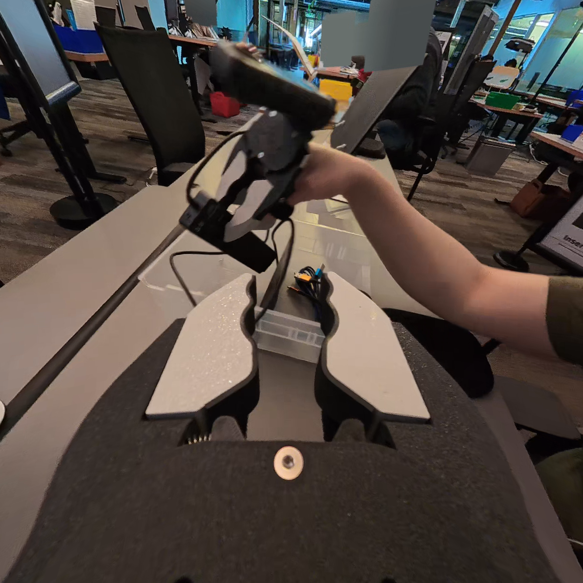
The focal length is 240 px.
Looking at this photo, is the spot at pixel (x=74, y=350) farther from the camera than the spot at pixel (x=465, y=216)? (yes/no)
no
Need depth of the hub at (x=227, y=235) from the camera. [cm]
29.3 centimeters
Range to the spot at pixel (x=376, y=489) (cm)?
4.6 centimeters
